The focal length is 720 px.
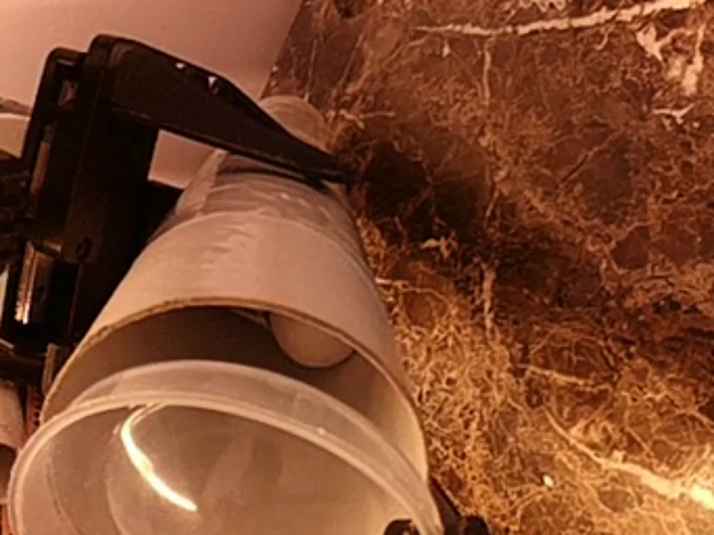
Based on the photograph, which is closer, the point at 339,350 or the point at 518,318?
the point at 339,350

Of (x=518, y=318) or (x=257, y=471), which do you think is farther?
(x=518, y=318)

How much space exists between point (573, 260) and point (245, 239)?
0.160 m

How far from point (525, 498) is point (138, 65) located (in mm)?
199

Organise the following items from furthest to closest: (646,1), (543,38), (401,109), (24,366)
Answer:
(24,366), (401,109), (543,38), (646,1)

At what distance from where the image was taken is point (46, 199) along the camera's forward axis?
20.8 cm

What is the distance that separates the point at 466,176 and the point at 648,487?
0.178 metres

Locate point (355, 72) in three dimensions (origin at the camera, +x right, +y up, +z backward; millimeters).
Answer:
(-2, 134, -483)

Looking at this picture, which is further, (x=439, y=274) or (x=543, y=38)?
(x=439, y=274)

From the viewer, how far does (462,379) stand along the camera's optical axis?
30.3 centimetres

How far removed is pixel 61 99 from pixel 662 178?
202 millimetres

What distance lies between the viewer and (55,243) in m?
0.209

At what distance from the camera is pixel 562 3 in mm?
299

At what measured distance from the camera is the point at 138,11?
0.635 metres

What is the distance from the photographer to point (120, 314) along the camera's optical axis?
109 millimetres

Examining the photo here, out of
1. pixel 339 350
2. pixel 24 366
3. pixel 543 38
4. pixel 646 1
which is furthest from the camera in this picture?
pixel 24 366

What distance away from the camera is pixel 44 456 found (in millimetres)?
102

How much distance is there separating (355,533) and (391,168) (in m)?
0.309

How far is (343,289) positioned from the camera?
0.127 metres

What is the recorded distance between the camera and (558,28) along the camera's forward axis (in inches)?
11.84

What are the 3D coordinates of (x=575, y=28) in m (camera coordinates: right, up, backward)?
(0.095, 0.104, -0.290)

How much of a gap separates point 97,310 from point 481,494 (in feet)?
0.529

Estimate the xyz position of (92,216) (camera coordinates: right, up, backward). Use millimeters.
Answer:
(-85, 15, -219)
